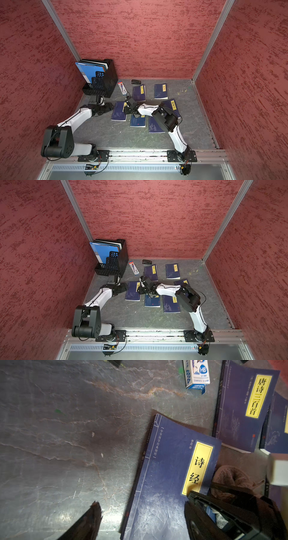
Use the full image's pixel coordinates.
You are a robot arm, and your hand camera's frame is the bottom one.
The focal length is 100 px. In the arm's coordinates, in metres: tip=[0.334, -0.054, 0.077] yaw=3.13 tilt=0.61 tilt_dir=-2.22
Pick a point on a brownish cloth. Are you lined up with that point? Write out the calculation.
Brownish cloth: at (230, 478)
Spot straight below the gripper: (126, 484)
Offset right in the image: about 0.221 m
Offset up in the image: about -0.006 m (as if seen from straight overhead; perspective puts the point's pixel above the landing spot)
Image right, in the arm's axes = (cos(yaw), sin(yaw)) = (cos(3.13), sin(3.13)) = (-1.000, 0.012)
Image up, in the arm's axes = (-sin(yaw), cos(yaw)) = (-0.012, -1.000)
Move = offset right * image right + offset up * image up = 0.221 * (-1.000, 0.012) + (-0.006) * (-0.012, -1.000) = (-0.221, 0.009) m
New position = tip + move = (0.334, -0.054) + (-0.221, 0.009) = (0.113, -0.045) m
Length of the move = sqrt((-0.221)^2 + 0.009^2) = 0.221 m
Lined up (within 0.02 m)? 0.221 >= 0.02, so no
